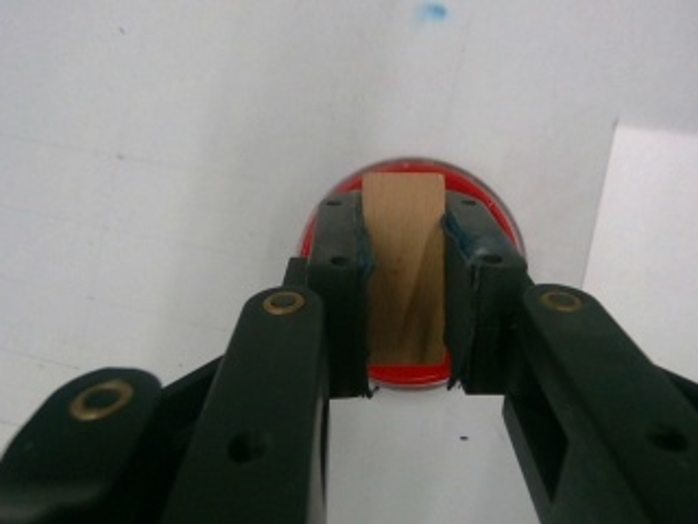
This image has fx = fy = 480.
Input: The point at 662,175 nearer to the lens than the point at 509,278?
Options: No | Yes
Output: No
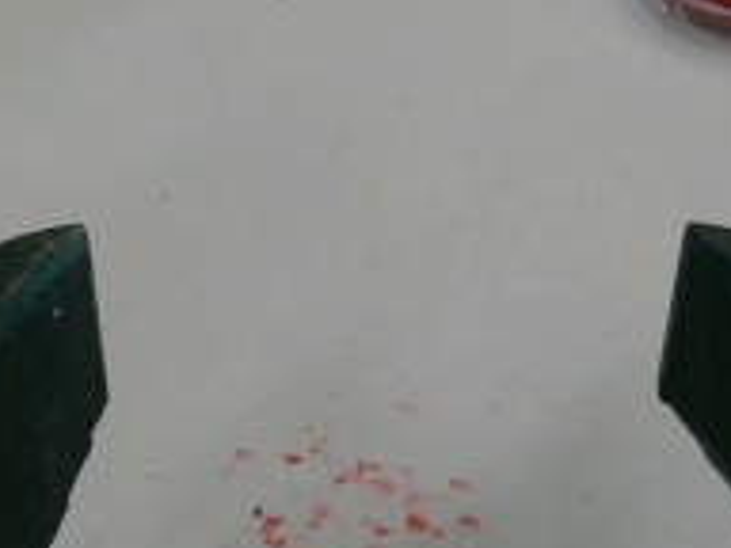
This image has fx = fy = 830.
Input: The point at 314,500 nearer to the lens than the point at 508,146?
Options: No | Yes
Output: Yes
